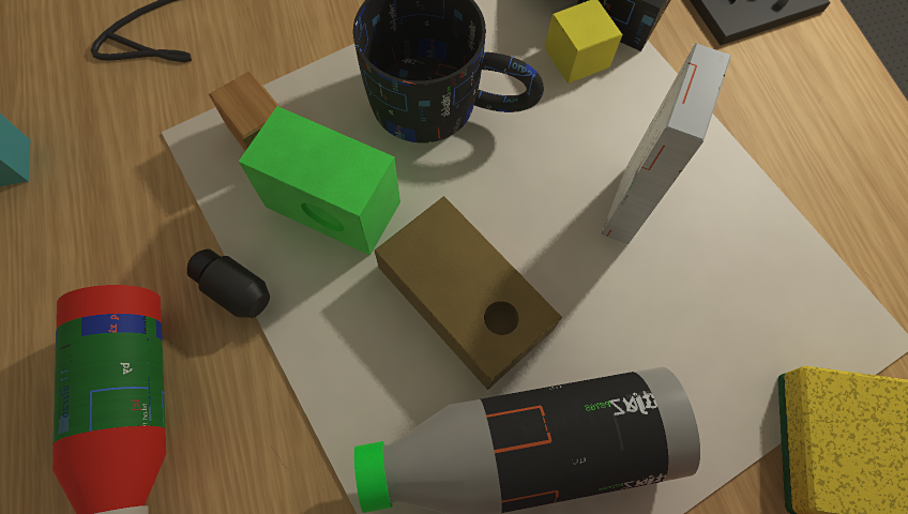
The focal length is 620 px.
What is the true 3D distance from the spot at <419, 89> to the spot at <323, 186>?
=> 2.9 inches
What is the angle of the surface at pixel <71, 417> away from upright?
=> 73°
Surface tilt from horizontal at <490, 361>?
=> 0°
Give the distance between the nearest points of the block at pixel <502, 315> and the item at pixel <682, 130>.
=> 2.5 inches
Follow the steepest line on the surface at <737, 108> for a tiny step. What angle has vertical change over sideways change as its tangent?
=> 0°
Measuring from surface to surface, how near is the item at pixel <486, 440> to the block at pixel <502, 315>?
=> 0.3 inches
